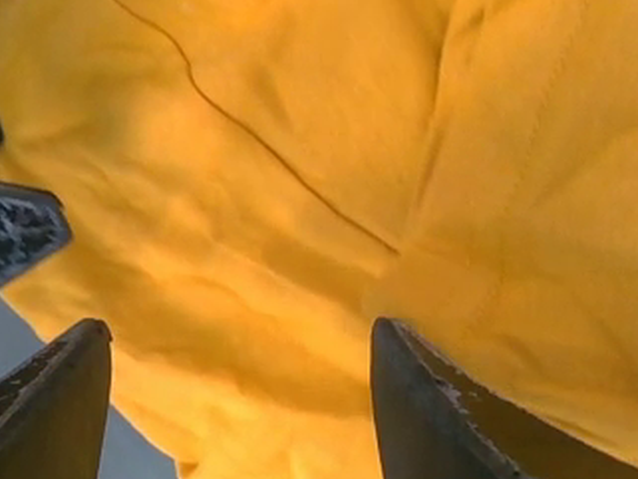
Depth-wise, which is further back, the surface at <464, 311> or the surface at <84, 273>? The surface at <84, 273>.
Which object lies further away from the lens, the surface at <330, 448> or the surface at <543, 275>? The surface at <330, 448>.
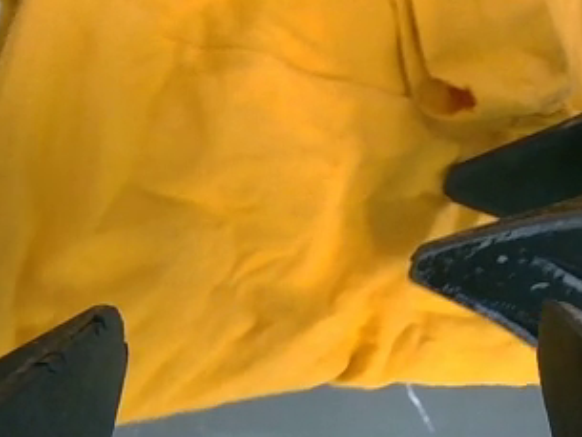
Depth-wise, which is further back, the surface at <243, 187> or the surface at <531, 4>? The surface at <531, 4>.
Which object lies further away from the lens, the surface at <69, 151> or the surface at <390, 6>? The surface at <390, 6>.
